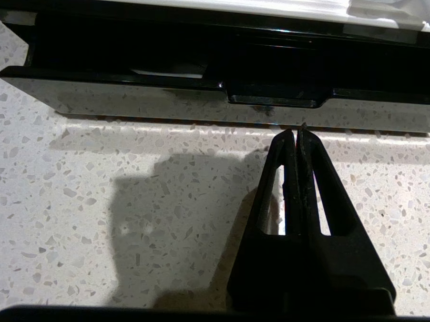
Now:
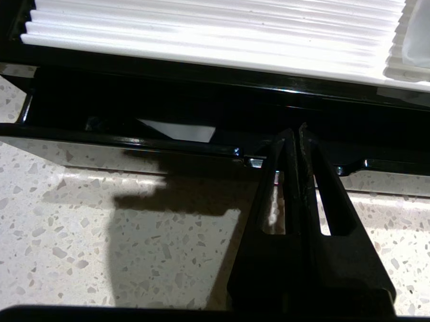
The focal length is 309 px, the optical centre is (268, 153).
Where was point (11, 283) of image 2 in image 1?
[30, 219]
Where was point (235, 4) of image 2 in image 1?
out of view
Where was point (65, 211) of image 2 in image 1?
[71, 157]
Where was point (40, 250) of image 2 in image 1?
[53, 191]
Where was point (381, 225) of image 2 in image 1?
[356, 160]
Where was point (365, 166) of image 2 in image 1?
[333, 95]
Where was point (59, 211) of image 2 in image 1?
[66, 157]
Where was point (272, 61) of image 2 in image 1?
[248, 3]
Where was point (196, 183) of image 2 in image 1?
[187, 128]
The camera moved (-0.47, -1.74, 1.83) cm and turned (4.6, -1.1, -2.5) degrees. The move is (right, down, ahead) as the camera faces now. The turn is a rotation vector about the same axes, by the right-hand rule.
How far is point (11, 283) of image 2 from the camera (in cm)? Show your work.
Match in image 1: (30, 219)
Lens distortion: small
Corrected for the turn = (30, 219) rotated by (-4.6, 1.1, 2.5) degrees = (32, 234)
Disparity in y = 234 − 283 = -49 px
Pixels from centre = 234 − 153 = 81 px
Depth = (focal length × move down − pixels from centre × move ahead) ÷ disparity = (309 × (-1.74) − 81 × 1.83) ÷ (-49) = (-537.66 − 148.23) ÷ (-49) = -685.89 ÷ (-49) = 14.0 cm
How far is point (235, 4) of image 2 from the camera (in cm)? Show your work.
Match in image 1: out of view, so can't triangulate
Estimated depth ≈ 11.4 cm
